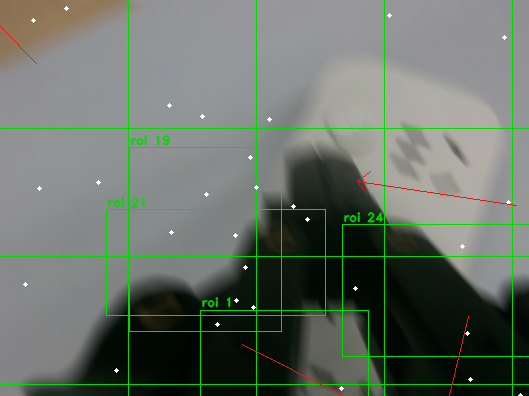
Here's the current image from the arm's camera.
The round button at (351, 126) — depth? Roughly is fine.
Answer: Looks like 13 cm.
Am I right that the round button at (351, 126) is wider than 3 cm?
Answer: no
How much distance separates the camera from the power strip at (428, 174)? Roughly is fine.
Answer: Roughly 12 cm.
